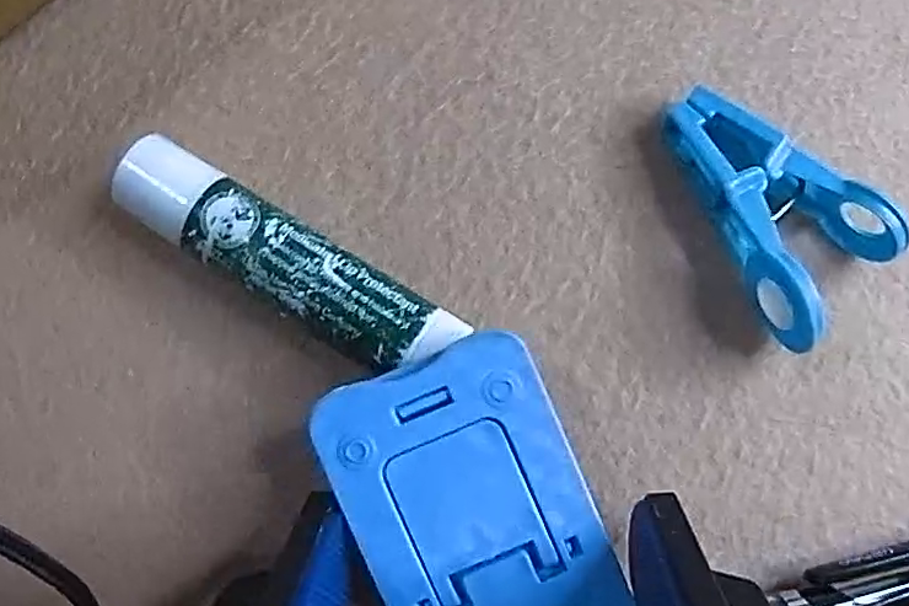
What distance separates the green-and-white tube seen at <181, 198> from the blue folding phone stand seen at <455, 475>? 0.066 metres.
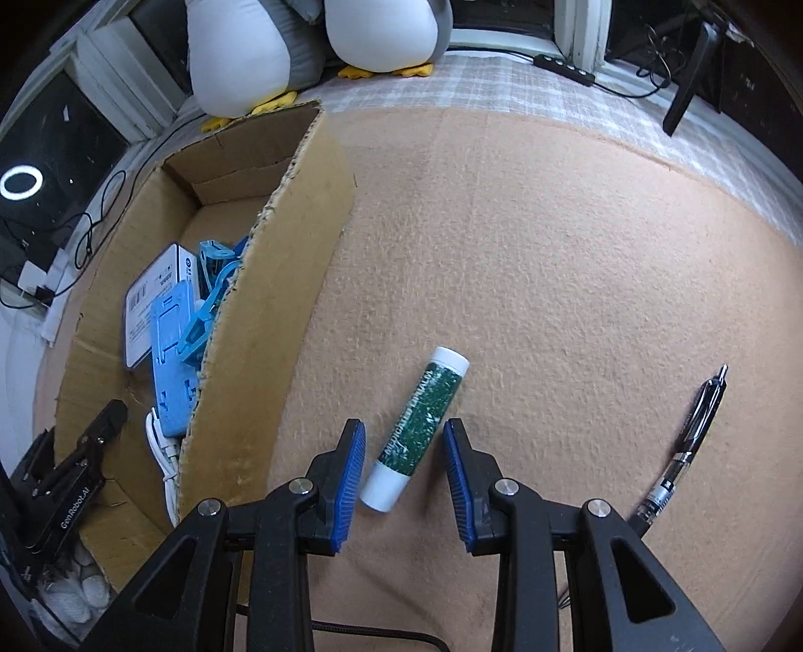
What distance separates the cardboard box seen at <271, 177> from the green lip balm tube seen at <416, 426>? 0.178 metres.
